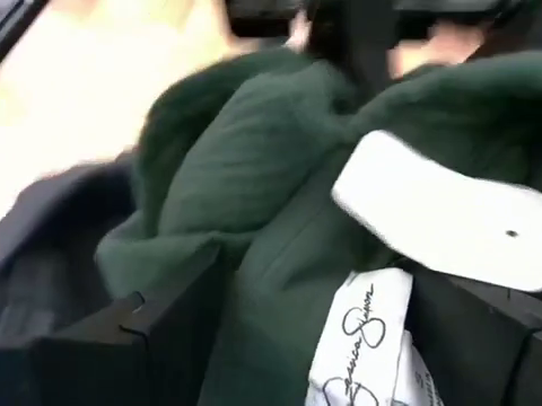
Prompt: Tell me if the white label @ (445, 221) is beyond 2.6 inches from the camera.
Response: yes

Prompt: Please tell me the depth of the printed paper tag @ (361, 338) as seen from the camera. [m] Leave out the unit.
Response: 0.085

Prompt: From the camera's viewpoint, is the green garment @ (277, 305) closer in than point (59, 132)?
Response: yes

